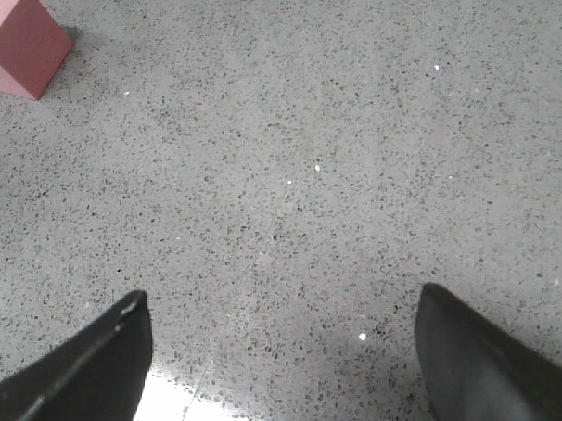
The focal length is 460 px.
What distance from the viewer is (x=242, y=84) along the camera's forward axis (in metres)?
0.340

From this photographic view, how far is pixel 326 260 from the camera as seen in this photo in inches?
10.98

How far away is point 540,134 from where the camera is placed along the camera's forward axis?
0.287m

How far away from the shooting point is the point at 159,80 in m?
0.354

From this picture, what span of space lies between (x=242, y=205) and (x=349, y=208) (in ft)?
0.229

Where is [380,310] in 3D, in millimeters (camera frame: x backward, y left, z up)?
(-263, -57, -57)

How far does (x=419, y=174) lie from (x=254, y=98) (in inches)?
5.12

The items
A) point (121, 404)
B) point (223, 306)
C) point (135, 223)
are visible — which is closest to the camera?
point (121, 404)

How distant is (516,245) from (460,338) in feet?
0.651

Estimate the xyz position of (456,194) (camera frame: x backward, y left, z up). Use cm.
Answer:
(-28.1, -10.8, 1.0)

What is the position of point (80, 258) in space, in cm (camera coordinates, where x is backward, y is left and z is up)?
(-30.6, 13.3, -3.1)

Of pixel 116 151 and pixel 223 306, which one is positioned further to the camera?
pixel 116 151

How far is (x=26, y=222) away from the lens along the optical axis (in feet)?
1.061

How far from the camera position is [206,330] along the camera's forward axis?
27.4cm

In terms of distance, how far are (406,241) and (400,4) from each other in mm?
190

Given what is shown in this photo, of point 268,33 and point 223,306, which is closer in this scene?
point 223,306

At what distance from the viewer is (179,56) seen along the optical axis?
36.0 centimetres

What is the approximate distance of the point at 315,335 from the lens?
0.263 meters

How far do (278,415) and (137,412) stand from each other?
8.0cm

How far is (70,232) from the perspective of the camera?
31.4cm

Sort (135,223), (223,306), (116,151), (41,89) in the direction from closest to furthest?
1. (223,306)
2. (135,223)
3. (116,151)
4. (41,89)

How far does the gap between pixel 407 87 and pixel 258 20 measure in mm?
133

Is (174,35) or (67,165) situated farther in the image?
(174,35)
